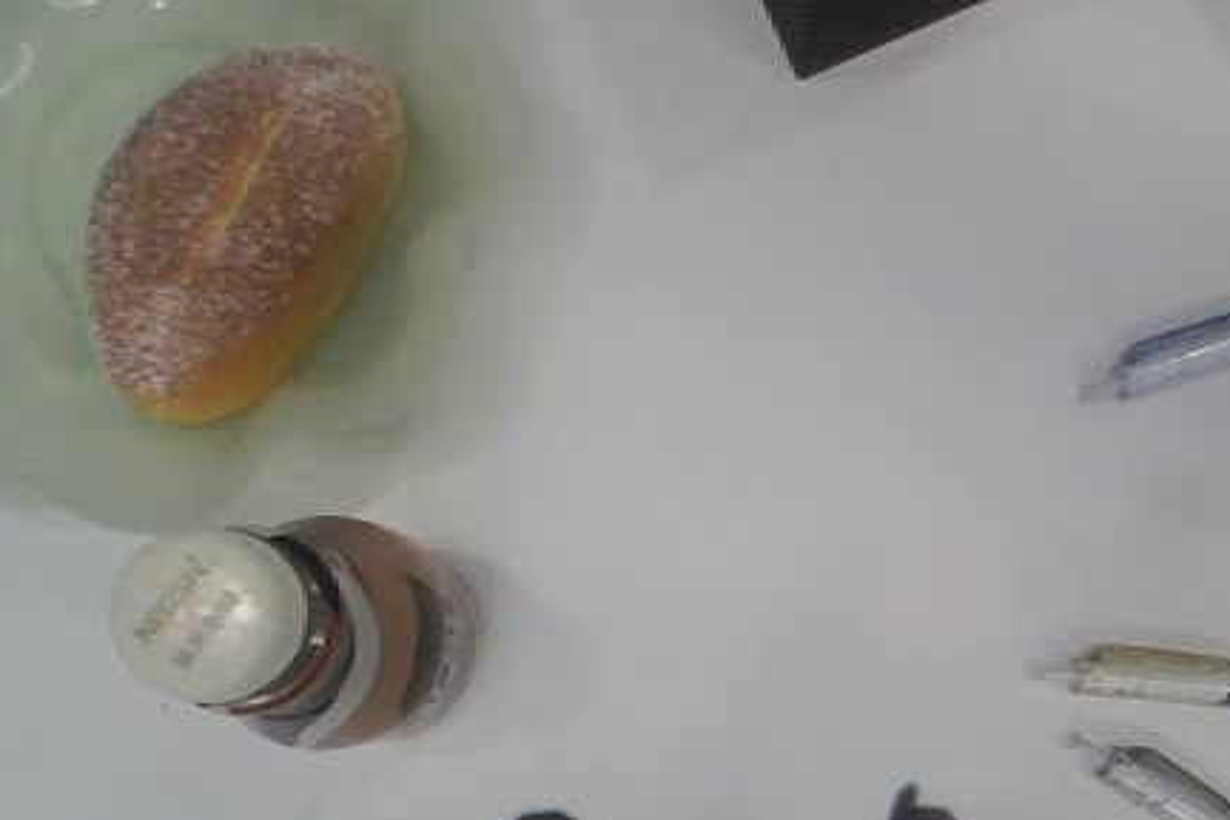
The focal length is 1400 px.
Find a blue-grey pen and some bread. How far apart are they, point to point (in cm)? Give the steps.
Blue-grey pen: pixel (1137, 773), depth ≈ 41.0 cm
Bread: pixel (243, 197), depth ≈ 36.6 cm
Offset in the image plane ≈ 29.2 cm
Depth offset = 41.0 - 36.6 = 4.4 cm
Total distance = sqrt(offset in the image plane^2 + depth offset^2) = sqrt(29.2^2 + 4.4^2) = 29.5 cm
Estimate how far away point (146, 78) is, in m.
0.430
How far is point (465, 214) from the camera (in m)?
0.389
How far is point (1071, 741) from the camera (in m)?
0.415
